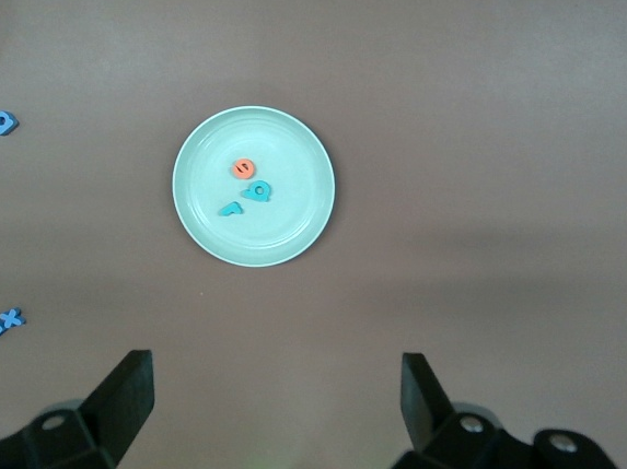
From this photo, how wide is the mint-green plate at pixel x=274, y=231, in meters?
Edge to edge, the mint-green plate at pixel x=274, y=231 spans 0.20 meters.
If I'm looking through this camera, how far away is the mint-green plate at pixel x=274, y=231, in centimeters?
From where the picture was taken, the mint-green plate at pixel x=274, y=231 is about 55 centimeters away.
